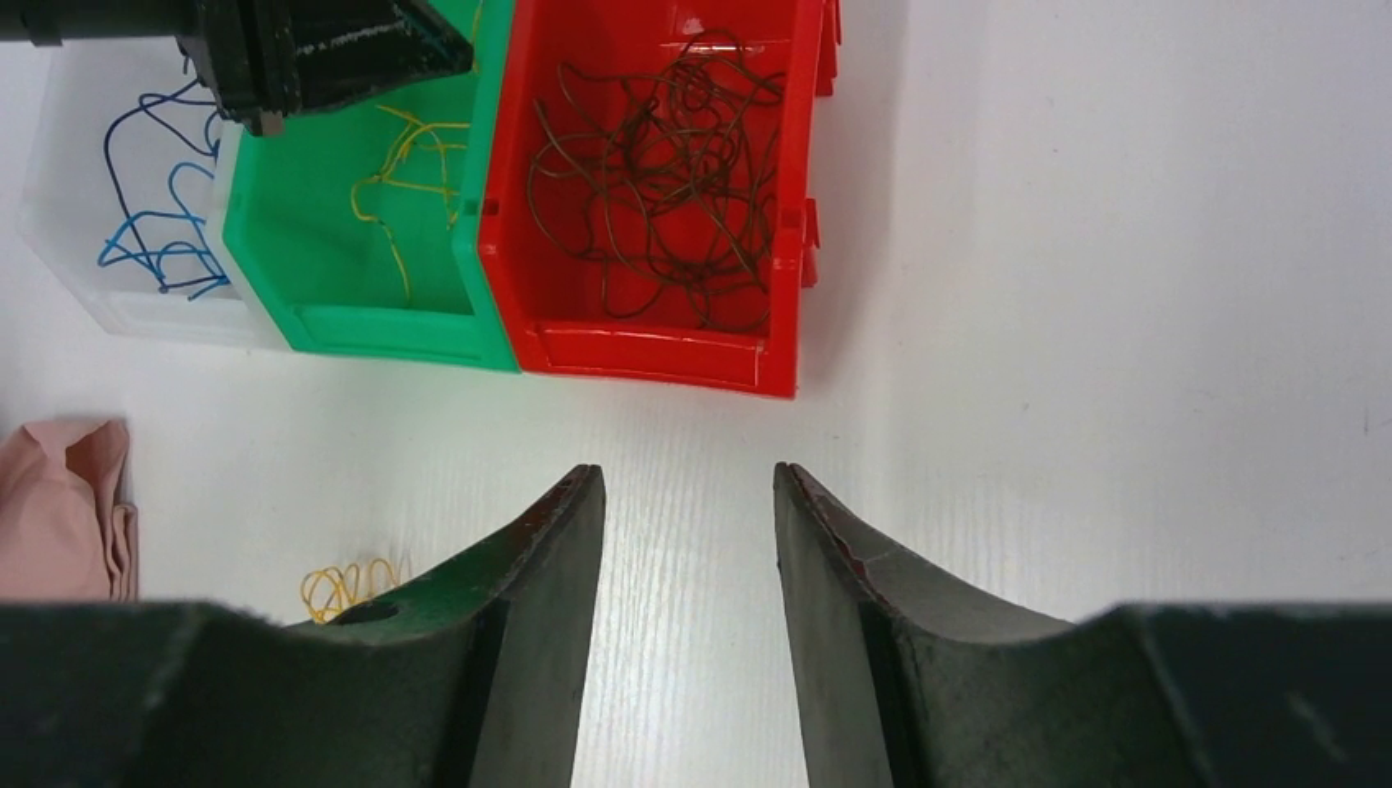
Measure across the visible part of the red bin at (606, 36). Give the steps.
Real size ~ 12.1 cm
Opposite edges: (491, 166), (810, 199)
Size in the image = sqrt((810 - 491)**2 + (199 - 166)**2) = 321 px
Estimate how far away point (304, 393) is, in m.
0.373
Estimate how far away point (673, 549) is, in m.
0.316
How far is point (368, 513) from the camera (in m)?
0.355
